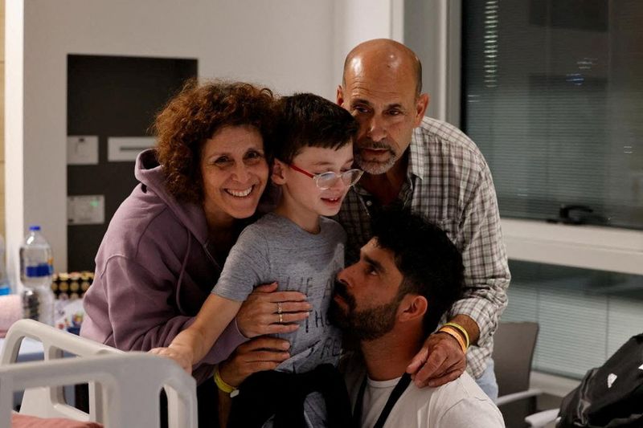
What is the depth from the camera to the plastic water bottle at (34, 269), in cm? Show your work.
Opposite edges: (35, 225), (37, 321)
Real size across the view ≈ 35.8 cm
Size in the image = √((37 - 35)² + (321 - 225)²) = 96 px
Focal length ≈ 940 px
Distance from the camera = focal length · real size / size in the image = 940 · 35.8 / 96 = 350.5 cm
